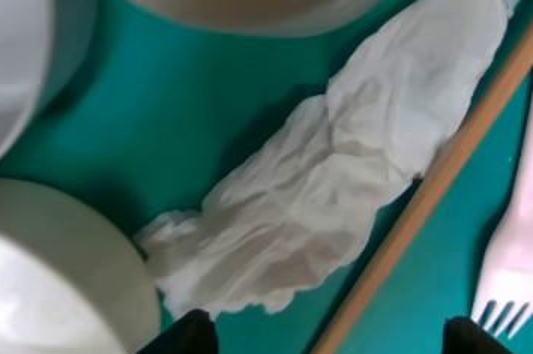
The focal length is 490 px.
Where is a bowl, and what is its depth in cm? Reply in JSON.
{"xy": [3, 303], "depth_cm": 18.7}
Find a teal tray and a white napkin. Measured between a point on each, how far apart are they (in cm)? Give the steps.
Teal tray: pixel (180, 96), depth ≈ 15.7 cm
White napkin: pixel (280, 228), depth ≈ 15.5 cm
Gap in the image plane ≈ 5.3 cm
Depth gap = 15.7 − 15.5 = 0.2 cm
Straight-line distance = √(gap in the image plane² + depth gap²) = √(5.3² + 0.2²) = 5.3 cm
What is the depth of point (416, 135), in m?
0.145
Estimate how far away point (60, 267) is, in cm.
13.0
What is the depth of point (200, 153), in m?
0.164
